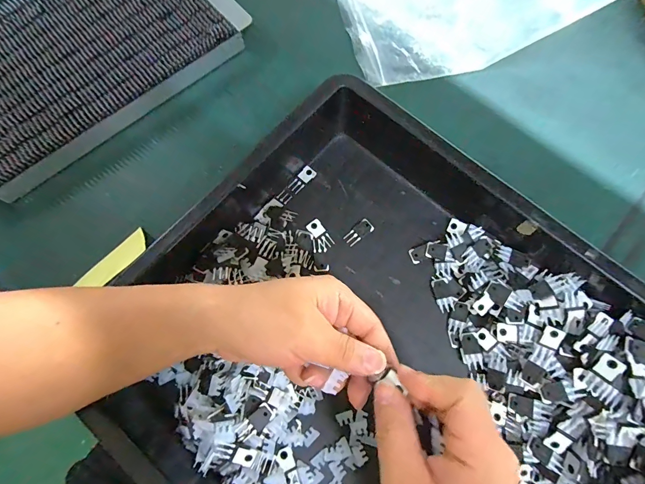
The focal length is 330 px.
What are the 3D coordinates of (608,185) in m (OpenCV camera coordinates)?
(0.331, -0.065, 0.384)

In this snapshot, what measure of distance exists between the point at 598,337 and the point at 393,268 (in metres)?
0.179

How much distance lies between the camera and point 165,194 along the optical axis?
0.436 m

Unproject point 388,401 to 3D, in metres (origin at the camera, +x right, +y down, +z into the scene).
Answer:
(0.041, 0.099, 0.203)

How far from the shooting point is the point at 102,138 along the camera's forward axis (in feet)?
1.292

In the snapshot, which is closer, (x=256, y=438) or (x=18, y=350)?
(x=18, y=350)

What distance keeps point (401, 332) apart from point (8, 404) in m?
0.304

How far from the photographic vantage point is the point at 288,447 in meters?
0.298

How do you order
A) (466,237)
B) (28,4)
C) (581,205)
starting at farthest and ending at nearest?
1. (28,4)
2. (581,205)
3. (466,237)

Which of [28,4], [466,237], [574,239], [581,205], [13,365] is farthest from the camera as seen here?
[28,4]

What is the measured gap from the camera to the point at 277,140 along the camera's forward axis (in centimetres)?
31.3

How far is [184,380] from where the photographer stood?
314 mm

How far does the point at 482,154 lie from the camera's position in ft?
1.320

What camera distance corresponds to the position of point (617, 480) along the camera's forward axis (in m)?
0.258

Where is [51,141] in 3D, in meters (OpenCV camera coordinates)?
(-0.295, -0.109, 0.368)

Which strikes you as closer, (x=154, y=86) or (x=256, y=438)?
(x=256, y=438)

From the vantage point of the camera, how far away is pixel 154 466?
0.882 feet

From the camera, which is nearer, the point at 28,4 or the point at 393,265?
the point at 393,265

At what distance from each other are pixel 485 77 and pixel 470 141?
95mm

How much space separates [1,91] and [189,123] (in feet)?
0.659

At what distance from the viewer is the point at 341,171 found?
0.379m

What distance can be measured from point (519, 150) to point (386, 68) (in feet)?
0.624

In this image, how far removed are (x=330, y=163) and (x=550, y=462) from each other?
347 millimetres
